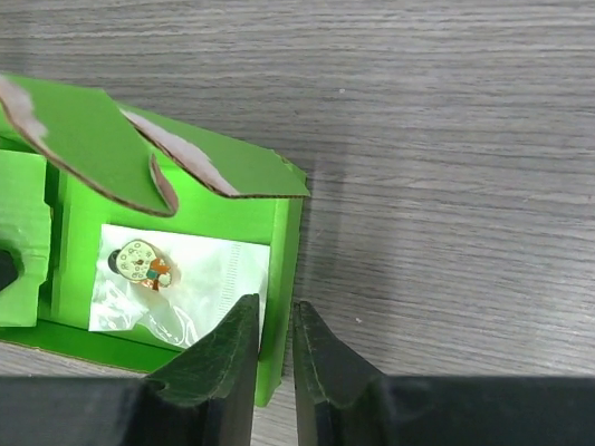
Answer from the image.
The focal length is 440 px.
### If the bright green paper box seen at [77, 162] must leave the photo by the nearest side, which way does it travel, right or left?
left

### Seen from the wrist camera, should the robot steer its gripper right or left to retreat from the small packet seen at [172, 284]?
right

